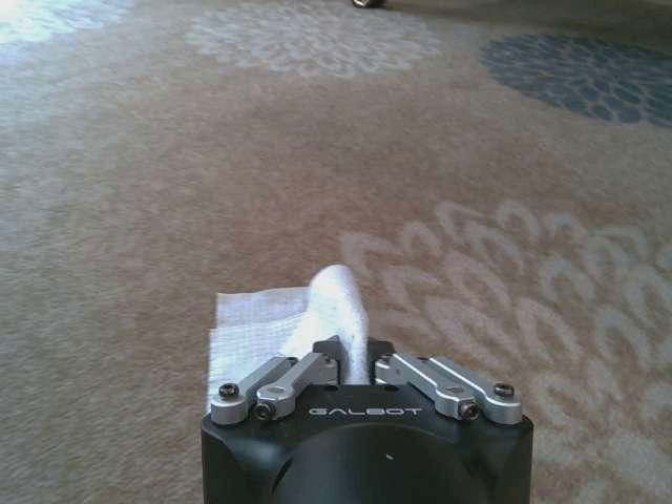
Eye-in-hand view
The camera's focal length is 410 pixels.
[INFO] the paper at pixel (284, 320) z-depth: 268 millimeters
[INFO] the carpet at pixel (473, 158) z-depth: 434 millimeters
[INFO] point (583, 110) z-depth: 530 millimeters
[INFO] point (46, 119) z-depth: 464 millimeters
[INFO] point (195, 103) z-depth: 505 millimeters
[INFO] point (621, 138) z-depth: 478 millimeters
